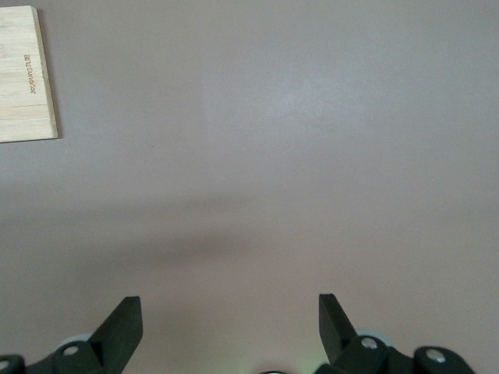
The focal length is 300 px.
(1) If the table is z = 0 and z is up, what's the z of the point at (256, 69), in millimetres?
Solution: 0
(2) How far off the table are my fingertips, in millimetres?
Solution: 445
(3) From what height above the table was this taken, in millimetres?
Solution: 597
